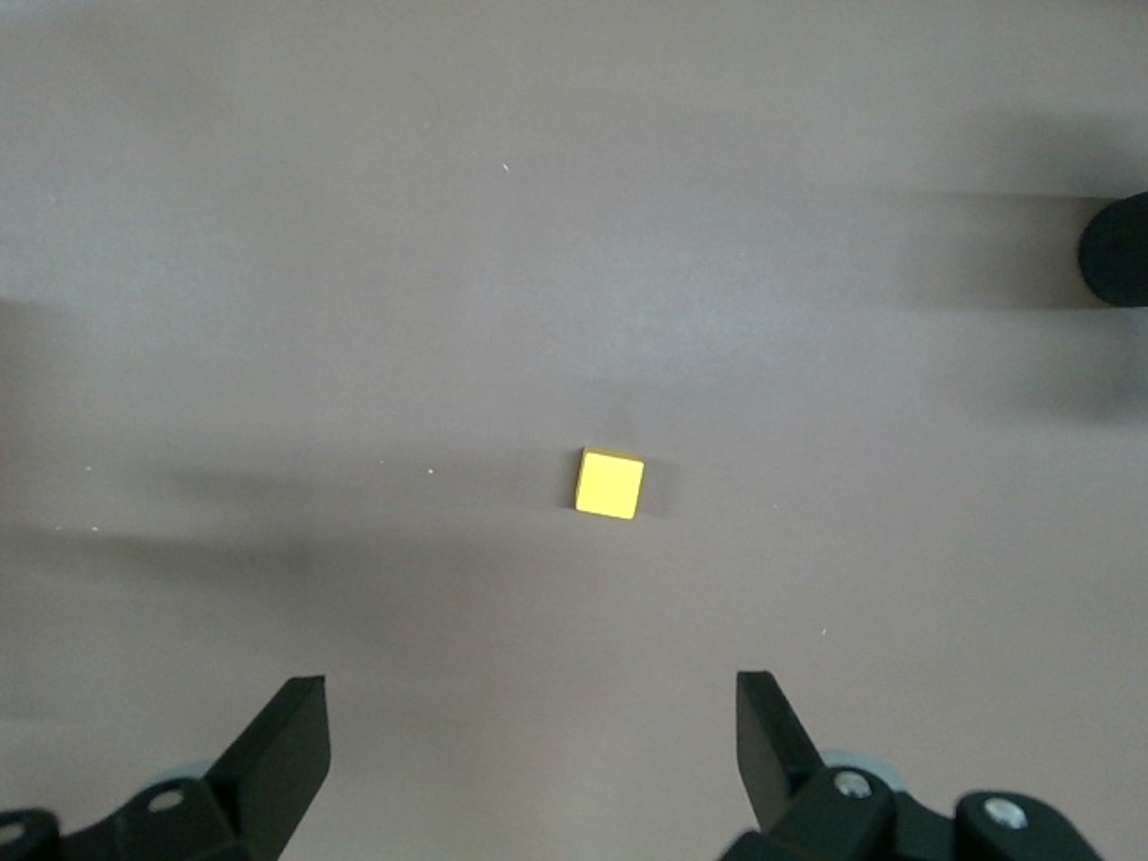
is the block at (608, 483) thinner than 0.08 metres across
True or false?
True.
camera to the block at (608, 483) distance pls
Maybe 22.8 inches.
